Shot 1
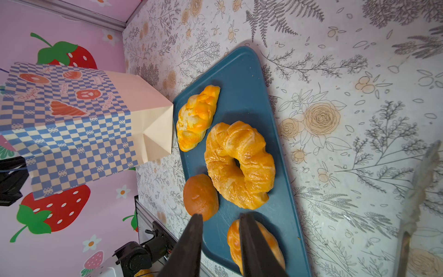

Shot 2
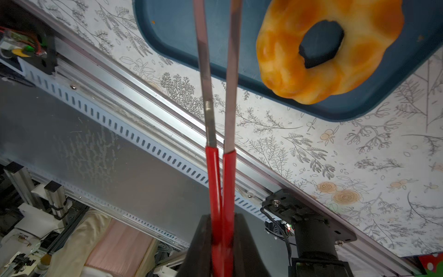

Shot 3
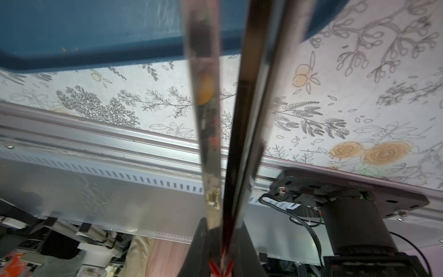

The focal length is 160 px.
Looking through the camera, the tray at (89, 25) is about 11 cm away.
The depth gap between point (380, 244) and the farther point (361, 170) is 3 cm.
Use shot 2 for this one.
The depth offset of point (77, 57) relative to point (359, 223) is -8 cm.
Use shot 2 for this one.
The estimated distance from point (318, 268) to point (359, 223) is 16 cm.
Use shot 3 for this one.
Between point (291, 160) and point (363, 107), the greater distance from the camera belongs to point (291, 160).
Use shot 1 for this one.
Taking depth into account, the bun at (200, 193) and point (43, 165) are 28 cm apart.
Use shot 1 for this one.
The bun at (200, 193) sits 32 cm from the camera.
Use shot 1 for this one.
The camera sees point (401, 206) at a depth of 16 cm.
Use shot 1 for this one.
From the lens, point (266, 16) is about 24 cm away.
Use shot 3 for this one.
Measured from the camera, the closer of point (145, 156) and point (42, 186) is point (145, 156).
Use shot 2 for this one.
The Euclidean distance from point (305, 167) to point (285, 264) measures 14 cm.
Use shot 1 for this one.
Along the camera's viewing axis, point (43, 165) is 27 cm out.
